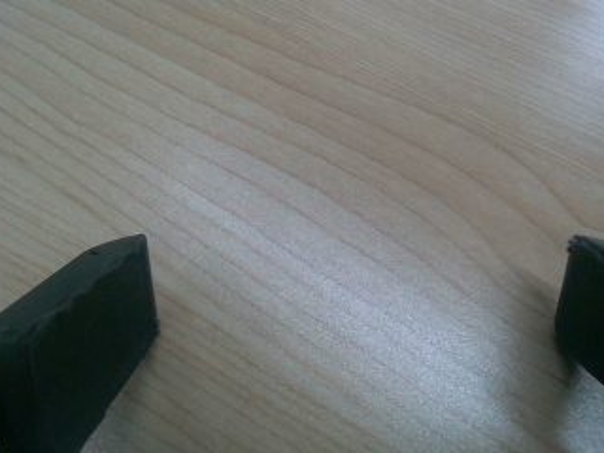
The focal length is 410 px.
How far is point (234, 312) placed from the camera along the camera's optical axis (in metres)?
0.099

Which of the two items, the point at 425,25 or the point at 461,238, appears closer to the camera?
the point at 461,238

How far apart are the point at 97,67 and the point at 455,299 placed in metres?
0.131

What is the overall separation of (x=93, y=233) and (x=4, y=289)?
0.079ft

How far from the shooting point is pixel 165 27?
0.143 meters

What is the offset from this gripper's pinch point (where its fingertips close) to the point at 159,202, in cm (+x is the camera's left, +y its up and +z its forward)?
(5.2, 1.3, 0.1)

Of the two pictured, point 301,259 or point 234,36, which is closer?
point 301,259

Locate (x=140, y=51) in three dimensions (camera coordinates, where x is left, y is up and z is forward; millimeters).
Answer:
(54, 58, 138)

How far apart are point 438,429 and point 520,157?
7.7cm

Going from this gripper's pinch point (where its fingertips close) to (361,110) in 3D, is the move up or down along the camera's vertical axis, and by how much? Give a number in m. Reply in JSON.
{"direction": "up", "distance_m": 0.042}

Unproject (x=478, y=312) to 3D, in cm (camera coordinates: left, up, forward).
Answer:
(-4.2, -2.1, 9.6)

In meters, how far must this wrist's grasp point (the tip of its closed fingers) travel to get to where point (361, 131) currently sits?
0.036

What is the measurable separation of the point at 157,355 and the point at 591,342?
9.0cm

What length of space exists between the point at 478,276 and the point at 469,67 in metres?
0.072

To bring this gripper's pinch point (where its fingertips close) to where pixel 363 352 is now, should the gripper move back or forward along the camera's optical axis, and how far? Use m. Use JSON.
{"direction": "back", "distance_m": 0.018}

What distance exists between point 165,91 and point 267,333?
0.272 ft

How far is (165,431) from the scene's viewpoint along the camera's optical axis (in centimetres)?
8.9

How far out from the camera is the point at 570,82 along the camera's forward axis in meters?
0.127

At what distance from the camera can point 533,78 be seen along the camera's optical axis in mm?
128

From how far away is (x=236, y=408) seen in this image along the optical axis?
0.090 meters

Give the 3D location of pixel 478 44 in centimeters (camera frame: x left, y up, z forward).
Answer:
(-6.0, 6.2, 13.6)

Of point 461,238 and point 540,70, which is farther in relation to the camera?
point 540,70

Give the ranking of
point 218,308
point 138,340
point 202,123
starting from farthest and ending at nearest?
1. point 202,123
2. point 218,308
3. point 138,340

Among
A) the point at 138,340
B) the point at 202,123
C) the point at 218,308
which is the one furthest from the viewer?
the point at 202,123

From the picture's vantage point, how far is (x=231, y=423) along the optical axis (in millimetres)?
89

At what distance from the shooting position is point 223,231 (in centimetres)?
10.8

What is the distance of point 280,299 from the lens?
0.327 ft
